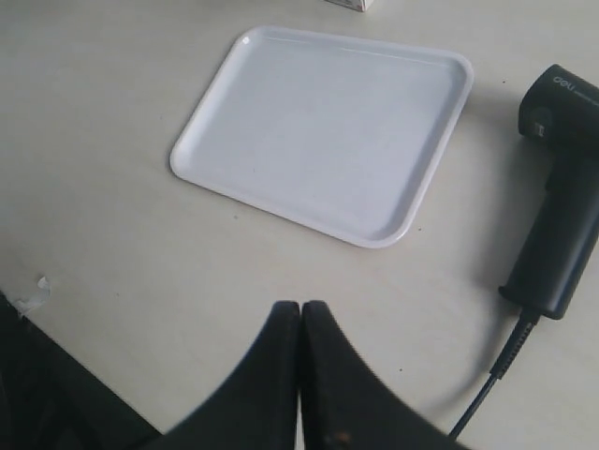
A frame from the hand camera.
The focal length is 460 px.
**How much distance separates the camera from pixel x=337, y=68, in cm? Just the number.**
46.0

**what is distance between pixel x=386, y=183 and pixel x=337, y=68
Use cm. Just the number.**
13.9

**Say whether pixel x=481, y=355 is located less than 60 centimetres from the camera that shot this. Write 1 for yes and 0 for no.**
1

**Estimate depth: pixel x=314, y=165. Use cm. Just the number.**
42.6

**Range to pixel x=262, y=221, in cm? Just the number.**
42.2

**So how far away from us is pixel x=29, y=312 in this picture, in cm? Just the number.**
47.7

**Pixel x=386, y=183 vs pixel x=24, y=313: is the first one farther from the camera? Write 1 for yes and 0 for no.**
0

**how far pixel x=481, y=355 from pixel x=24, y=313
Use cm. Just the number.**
43.7

